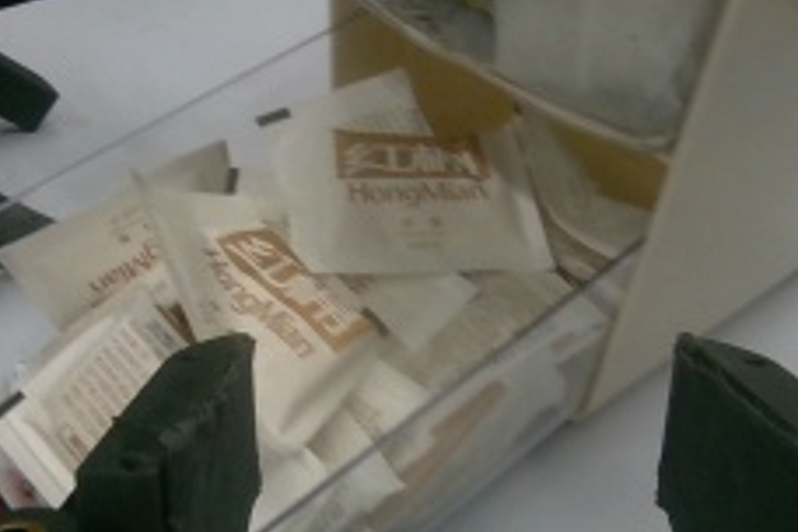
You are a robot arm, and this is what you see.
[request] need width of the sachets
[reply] It measures about 6.8 cm.
